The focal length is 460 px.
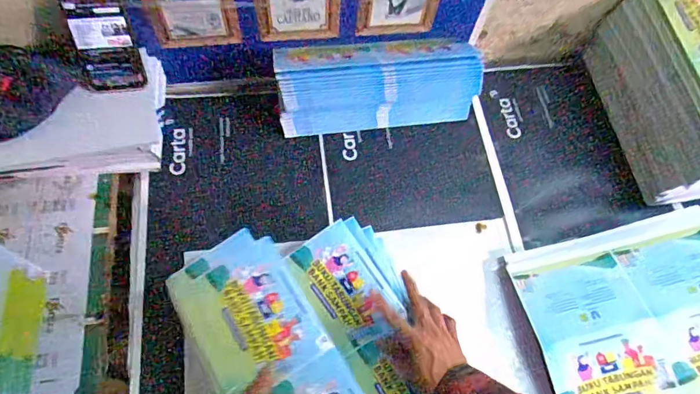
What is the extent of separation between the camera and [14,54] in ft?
2.014

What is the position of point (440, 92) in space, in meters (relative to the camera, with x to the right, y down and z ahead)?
(0.148, -0.171, 0.753)

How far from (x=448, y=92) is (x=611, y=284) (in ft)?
1.225

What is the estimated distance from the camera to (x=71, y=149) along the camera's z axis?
2.178 feet

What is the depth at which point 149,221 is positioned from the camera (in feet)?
2.286

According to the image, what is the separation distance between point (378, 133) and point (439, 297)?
285 millimetres

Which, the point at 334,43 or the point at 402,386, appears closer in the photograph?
the point at 402,386

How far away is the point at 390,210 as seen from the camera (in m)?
0.748

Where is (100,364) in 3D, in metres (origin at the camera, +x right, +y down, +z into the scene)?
(-0.316, 0.212, 0.583)

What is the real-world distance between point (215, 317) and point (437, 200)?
39.6cm

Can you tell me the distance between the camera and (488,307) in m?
0.673

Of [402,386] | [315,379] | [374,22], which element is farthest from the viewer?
[374,22]

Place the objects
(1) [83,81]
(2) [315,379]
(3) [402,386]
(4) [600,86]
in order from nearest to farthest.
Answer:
(2) [315,379]
(3) [402,386]
(1) [83,81]
(4) [600,86]

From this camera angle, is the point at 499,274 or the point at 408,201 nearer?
the point at 499,274

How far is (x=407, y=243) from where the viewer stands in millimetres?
724

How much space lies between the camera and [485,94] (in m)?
0.821

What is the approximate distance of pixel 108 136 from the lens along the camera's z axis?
2.214ft

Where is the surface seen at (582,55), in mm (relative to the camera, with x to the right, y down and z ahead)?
(411, -251, 816)

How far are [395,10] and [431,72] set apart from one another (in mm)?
110

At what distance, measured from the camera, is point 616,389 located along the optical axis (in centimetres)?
59.8

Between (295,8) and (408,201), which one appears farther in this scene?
(408,201)

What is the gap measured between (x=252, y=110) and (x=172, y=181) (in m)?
0.173

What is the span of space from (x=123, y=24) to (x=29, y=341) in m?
0.419
